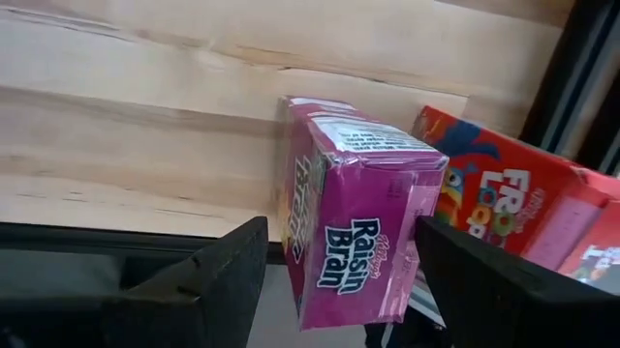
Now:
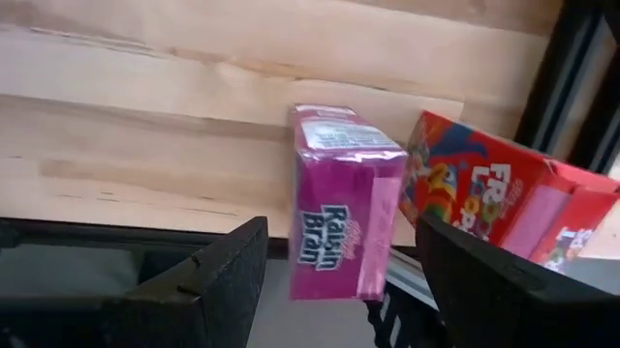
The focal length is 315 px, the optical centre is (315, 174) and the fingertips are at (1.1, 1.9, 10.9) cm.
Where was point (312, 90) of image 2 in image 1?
[302, 81]
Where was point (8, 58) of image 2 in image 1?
out of view
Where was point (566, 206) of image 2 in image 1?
[595, 221]
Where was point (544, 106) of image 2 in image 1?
[555, 104]
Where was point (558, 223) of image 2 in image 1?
[585, 241]
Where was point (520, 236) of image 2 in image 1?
[541, 254]
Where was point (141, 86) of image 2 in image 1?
[107, 72]
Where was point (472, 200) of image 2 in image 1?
[481, 209]
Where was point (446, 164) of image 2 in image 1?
[450, 167]
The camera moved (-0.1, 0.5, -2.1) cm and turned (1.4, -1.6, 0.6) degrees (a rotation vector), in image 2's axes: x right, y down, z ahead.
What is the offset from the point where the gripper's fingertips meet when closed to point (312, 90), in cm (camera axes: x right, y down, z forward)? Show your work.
In image 1: (302, 81)
Lens distortion: small
With the camera's turn undone = (302, 81) rotated by (-1.4, 1.6, -0.6) degrees = (310, 89)
Disparity in x = 310 − 312 = -2 px, too small to triangulate
Depth by eye ≈ 22.1 cm
Right of the camera = (x − centre x) × depth / focal length = (312 − 315) × 22.1 / 315 = -0.2 cm
Down from the camera = (y − centre y) × depth / focal length = (90 − 174) × 22.1 / 315 = -5.9 cm
From the fingertips = (right, down, depth) − fingertips = (-0.2, -5.9, 22.1) − (1.1, 1.9, 10.9) = (-1.3, -7.8, 11.2) cm
Would the fingertips close on that exact spot? no
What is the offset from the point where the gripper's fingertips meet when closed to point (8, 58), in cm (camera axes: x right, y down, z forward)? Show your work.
In image 1: out of view, so can't triangulate
Depth by eye ≈ 19.7 cm
Right of the camera ≈ -19.4 cm
Down from the camera ≈ -7.3 cm
From the fingertips = (right, down, depth) − fingertips = (-19.4, -7.3, 19.7) − (1.1, 1.9, 10.9) = (-20.5, -9.2, 8.8) cm
Would the fingertips close on that exact spot? no
